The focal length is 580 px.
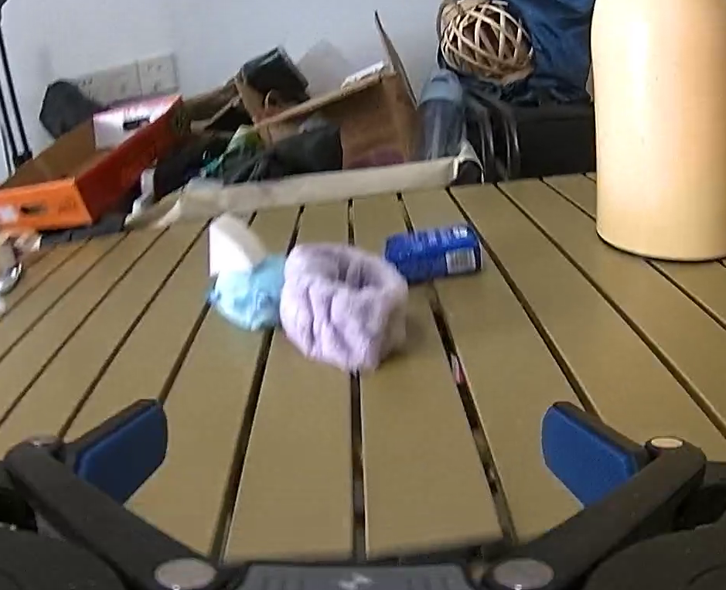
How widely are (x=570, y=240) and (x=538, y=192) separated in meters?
0.17

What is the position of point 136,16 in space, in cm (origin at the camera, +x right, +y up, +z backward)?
(-50.9, 62.0, -110.9)

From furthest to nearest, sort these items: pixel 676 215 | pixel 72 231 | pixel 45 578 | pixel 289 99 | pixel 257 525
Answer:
pixel 289 99 → pixel 72 231 → pixel 676 215 → pixel 257 525 → pixel 45 578

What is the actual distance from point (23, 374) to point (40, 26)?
111.1 centimetres

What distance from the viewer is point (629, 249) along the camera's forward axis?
1.441 feet

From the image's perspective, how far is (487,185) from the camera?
69.2 cm

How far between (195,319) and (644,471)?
0.41 m

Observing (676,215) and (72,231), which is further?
(72,231)

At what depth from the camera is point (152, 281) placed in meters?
0.54

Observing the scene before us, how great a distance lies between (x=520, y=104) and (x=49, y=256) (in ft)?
2.78

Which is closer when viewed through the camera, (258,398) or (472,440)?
(472,440)

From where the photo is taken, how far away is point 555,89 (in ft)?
3.29

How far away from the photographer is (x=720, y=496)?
7.7 cm

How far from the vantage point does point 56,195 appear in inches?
29.36

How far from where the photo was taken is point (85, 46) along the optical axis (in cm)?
112.9

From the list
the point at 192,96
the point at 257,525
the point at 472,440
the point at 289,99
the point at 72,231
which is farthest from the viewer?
the point at 192,96

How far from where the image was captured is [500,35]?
1005mm

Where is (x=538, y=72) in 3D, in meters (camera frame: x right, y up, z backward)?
(0.338, 0.425, -1.010)

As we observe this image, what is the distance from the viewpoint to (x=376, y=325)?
33.3 centimetres

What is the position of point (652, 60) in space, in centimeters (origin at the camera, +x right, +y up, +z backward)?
(21.9, 17.4, -36.7)

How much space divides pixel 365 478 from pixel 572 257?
0.29m

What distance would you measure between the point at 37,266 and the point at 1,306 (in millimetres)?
134

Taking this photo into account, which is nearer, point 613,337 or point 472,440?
point 472,440
